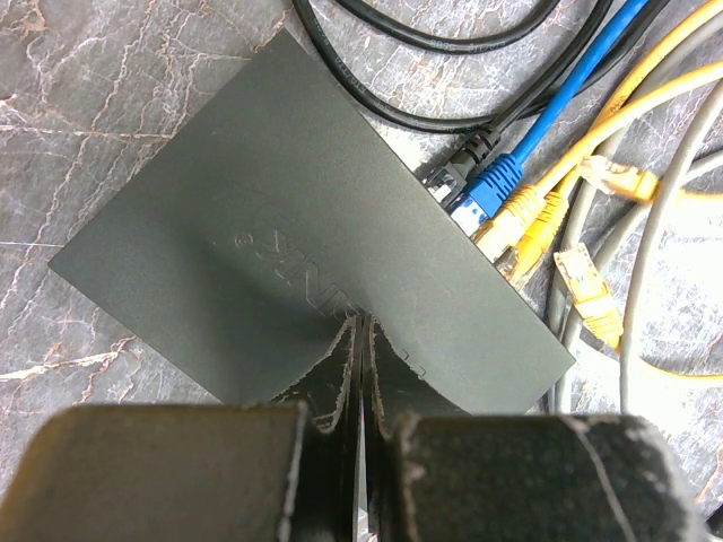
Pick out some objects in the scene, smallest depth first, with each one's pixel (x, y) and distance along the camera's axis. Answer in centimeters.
black ethernet cable: [381, 22], 15.6 cm
black ethernet cable: [449, 180], 15.8 cm
blue ethernet cable: [485, 195], 16.1 cm
yellow ethernet cable: [499, 233], 16.5 cm
gray cable: [674, 177], 16.6 cm
yellow ethernet cable: [591, 295], 16.8 cm
yellow ethernet cable: [538, 238], 17.3 cm
yellow ethernet cable: [629, 182], 17.3 cm
gray cable: [557, 300], 18.9 cm

